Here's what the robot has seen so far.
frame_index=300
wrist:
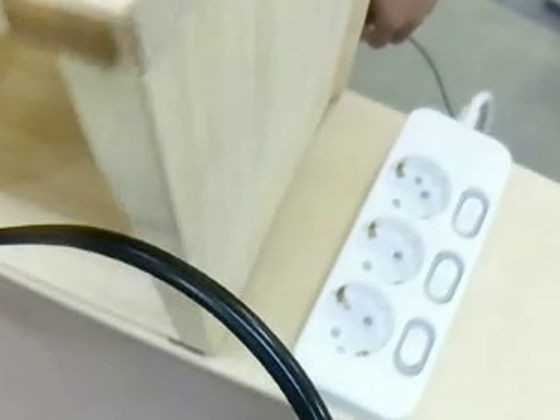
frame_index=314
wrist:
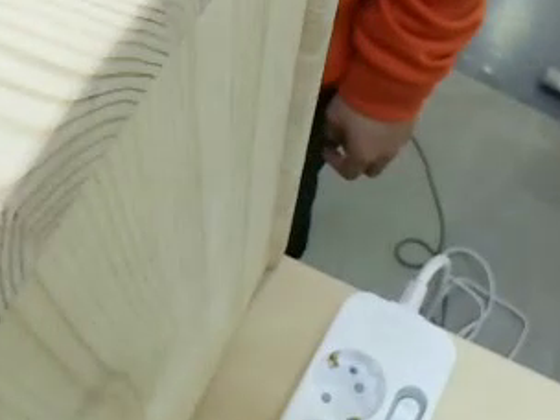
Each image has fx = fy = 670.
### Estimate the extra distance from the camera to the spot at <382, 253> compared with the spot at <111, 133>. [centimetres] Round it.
131 centimetres.

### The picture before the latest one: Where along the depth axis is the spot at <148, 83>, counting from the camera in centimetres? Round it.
11 centimetres.

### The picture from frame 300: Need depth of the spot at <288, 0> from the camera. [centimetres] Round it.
19 centimetres.

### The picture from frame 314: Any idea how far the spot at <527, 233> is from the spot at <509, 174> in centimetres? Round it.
16 centimetres.

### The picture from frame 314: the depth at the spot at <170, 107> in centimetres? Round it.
13 centimetres.

